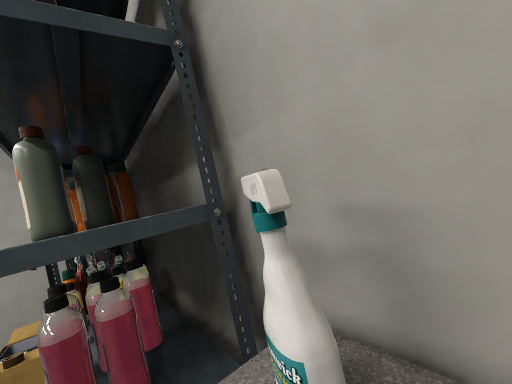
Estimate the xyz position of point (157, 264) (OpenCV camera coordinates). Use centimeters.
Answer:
(-56.0, 41.2, 137.0)

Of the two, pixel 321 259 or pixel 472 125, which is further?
pixel 321 259

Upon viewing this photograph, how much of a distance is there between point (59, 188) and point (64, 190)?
0.68 inches

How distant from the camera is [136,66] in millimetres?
618

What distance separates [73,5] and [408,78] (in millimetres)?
1099

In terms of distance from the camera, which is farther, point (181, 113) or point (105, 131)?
point (105, 131)

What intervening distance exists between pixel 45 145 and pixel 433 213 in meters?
0.779

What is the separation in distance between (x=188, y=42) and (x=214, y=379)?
2.756ft

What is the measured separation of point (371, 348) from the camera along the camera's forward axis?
336 mm

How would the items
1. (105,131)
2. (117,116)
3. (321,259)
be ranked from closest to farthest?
1. (321,259)
2. (117,116)
3. (105,131)

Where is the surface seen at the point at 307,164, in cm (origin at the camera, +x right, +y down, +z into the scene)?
(8.0, -4.3, 37.6)

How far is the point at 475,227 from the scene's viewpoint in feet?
0.748

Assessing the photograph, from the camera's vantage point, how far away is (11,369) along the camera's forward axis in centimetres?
150.0

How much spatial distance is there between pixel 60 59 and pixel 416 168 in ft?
2.260

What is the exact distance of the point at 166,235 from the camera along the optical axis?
1107 millimetres

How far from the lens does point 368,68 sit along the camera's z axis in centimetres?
27.9

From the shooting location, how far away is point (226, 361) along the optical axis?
64.3cm

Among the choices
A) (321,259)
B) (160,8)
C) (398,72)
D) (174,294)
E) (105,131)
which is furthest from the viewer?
(174,294)

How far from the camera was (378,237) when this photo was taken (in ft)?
1.002

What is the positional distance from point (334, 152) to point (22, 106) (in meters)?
0.860

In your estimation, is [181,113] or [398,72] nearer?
[398,72]

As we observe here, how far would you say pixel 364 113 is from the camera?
0.292 m

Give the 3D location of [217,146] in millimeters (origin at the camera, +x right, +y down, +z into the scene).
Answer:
(-94, -111, 589)
